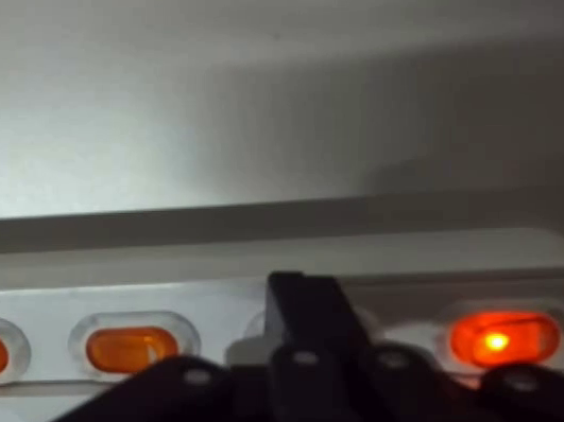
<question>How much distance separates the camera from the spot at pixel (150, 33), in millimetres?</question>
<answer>197 mm.</answer>
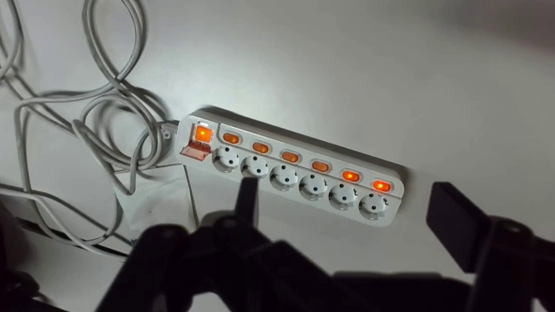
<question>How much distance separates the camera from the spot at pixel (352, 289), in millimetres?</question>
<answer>88 mm.</answer>
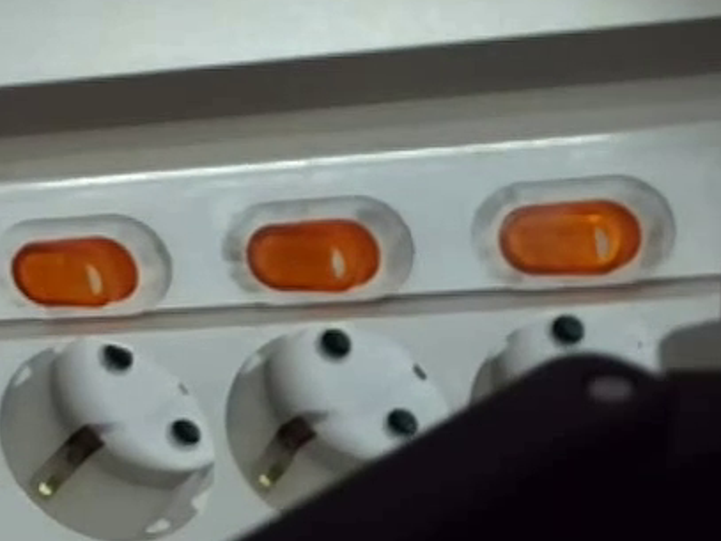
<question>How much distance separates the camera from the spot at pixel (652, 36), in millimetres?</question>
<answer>219 mm.</answer>
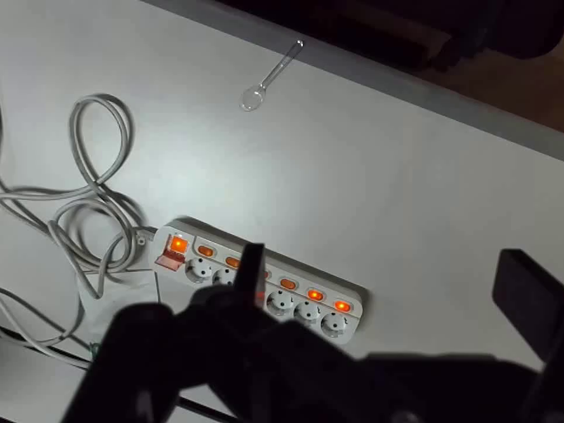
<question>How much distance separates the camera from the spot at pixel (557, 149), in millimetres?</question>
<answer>571 mm.</answer>
